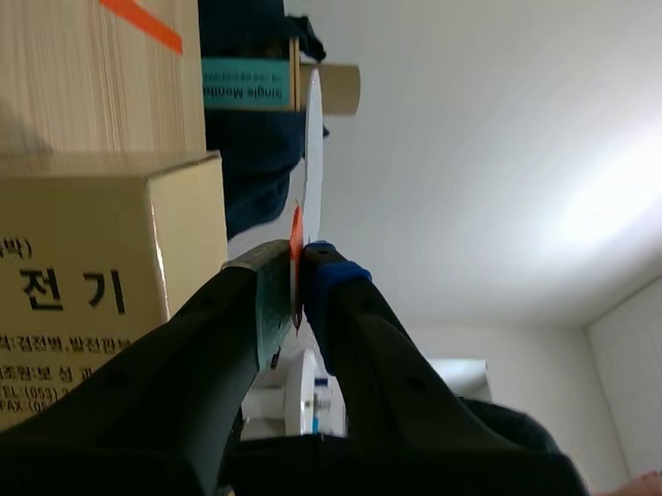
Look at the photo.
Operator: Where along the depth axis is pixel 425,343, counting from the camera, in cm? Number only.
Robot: 271.9
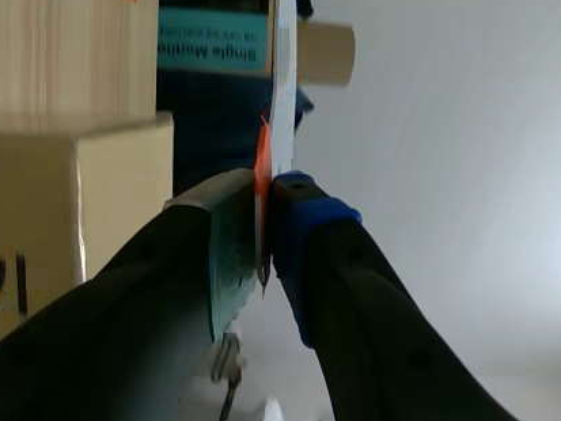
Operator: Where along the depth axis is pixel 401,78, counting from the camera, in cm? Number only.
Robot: 119.1
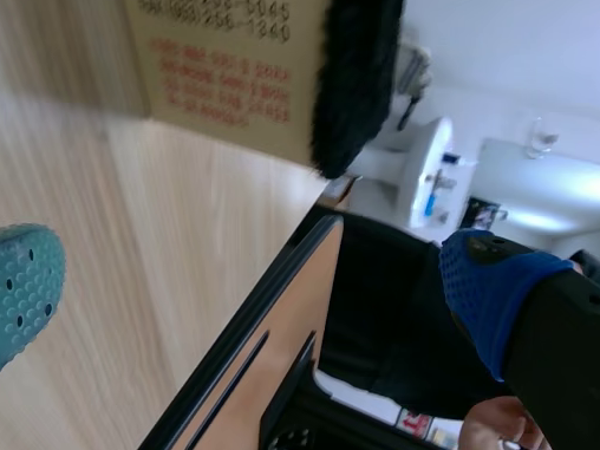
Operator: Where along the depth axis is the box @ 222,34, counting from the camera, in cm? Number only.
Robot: 18.9
